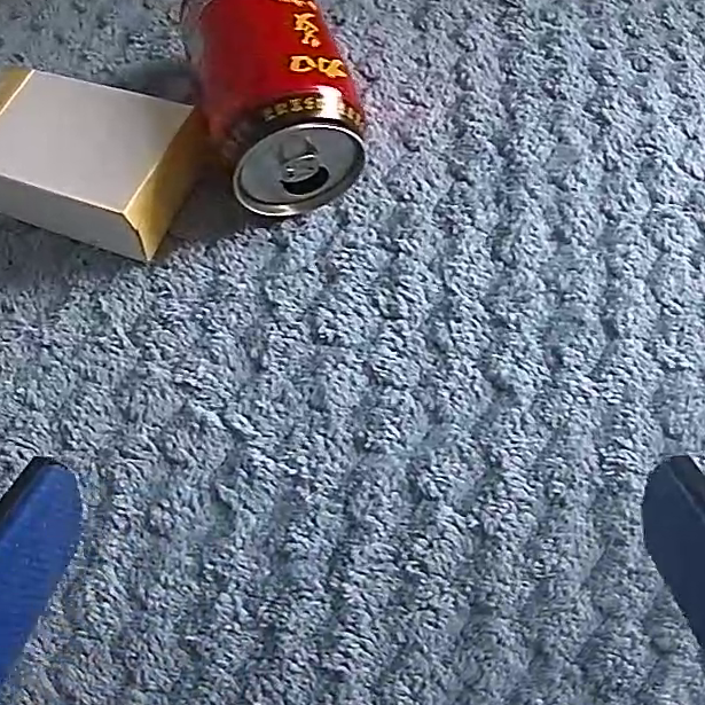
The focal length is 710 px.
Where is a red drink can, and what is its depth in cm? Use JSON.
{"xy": [276, 80], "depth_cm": 23.8}
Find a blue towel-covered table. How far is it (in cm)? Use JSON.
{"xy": [475, 368], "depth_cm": 23.5}
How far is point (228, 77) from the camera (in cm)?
24.5
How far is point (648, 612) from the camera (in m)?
0.191
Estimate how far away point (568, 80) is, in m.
0.296
